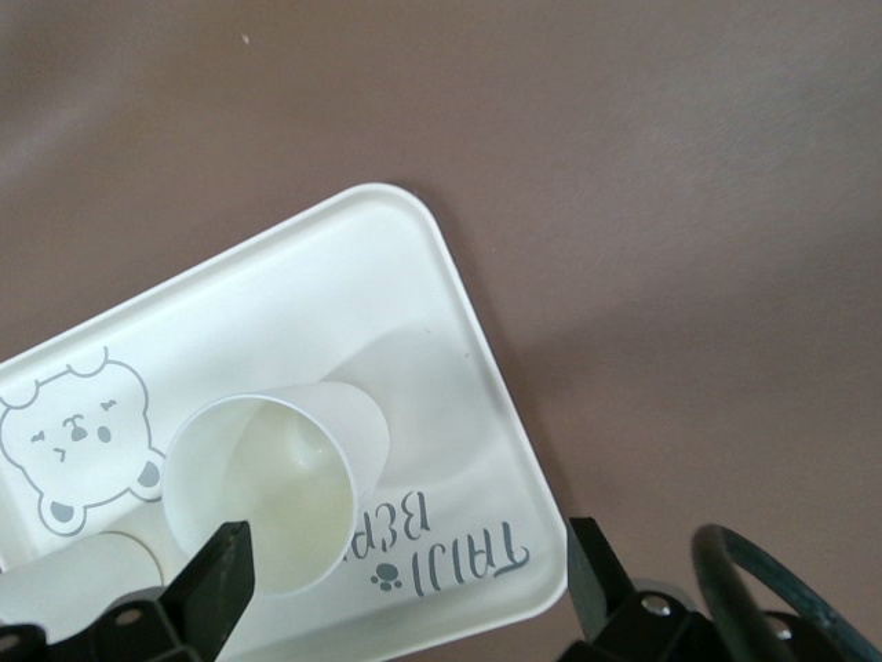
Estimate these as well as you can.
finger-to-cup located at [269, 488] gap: 10.7 centimeters
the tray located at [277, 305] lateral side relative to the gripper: left
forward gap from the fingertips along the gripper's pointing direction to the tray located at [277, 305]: 11.7 centimeters
